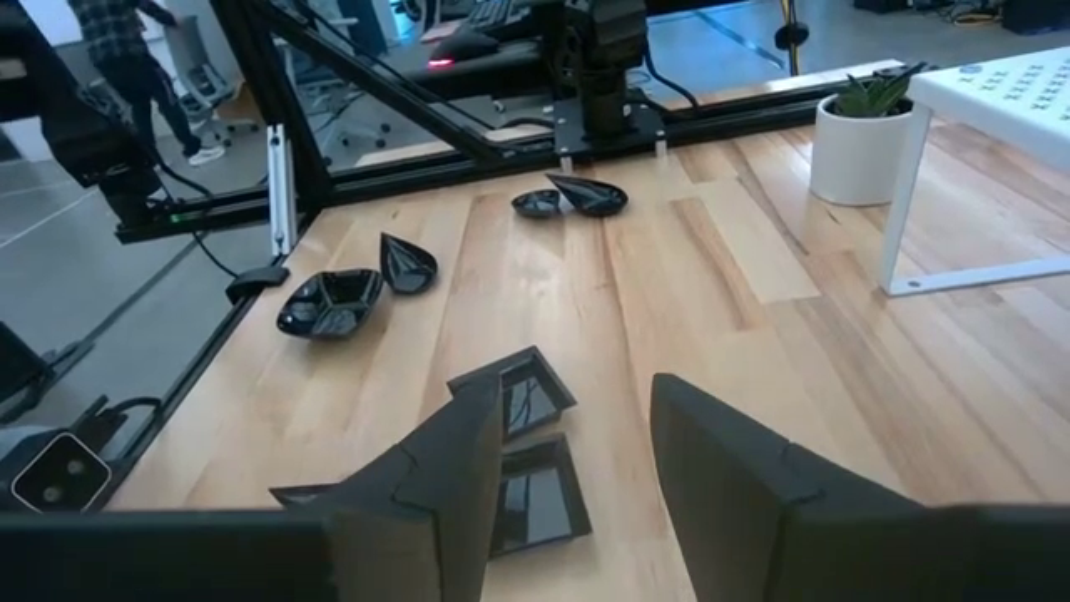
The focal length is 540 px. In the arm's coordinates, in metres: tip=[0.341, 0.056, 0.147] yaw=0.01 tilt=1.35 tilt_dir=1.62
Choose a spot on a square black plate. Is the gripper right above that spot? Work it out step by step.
Square black plate: pixel (537, 398)
Going straight down, the gripper lands: below the picture
Error right in the picture ≈ -0.035 m
Error up in the picture ≈ 0.161 m
Picture right, in the arm's axes = (cos(yaw), sin(yaw)) = (cos(0.01), sin(0.01)) = (1.000, 0.010)
Picture up, in the arm's axes = (-sin(yaw), cos(yaw)) = (-0.010, 1.000)
Move = error right × picture right + error up × picture up = -0.035 × (1.000, 0.010) + 0.161 × (-0.010, 1.000) = (-0.037, 0.161) m
Goal = tip + move = (0.341, 0.056) + (-0.037, 0.161) = (0.304, 0.217) m
Distance to move = √((-0.037)² + 0.161²) = 0.165 m
Lined up (within 0.02 m)? 0.165 ≥ 0.02, so no
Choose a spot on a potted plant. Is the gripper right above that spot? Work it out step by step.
Potted plant: pixel (863, 116)
Going straight down, the gripper lands: below the picture
Error right in the picture ≈ 0.243 m
Error up in the picture ≈ 0.360 m
Picture right, in the arm's axes = (cos(yaw), sin(yaw)) = (cos(0.01), sin(0.01)) = (1.000, 0.010)
Picture up, in the arm's axes = (-sin(yaw), cos(yaw)) = (-0.010, 1.000)
Move = error right × picture right + error up × picture up = 0.243 × (1.000, 0.010) + 0.360 × (-0.010, 1.000) = (0.239, 0.362) m
Goal = tip + move = (0.341, 0.056) + (0.239, 0.362) = (0.580, 0.418) m
Distance to move = √(0.239² + 0.362²) = 0.434 m
Lined up (within 0.02 m)? 0.434 ≥ 0.02, so no
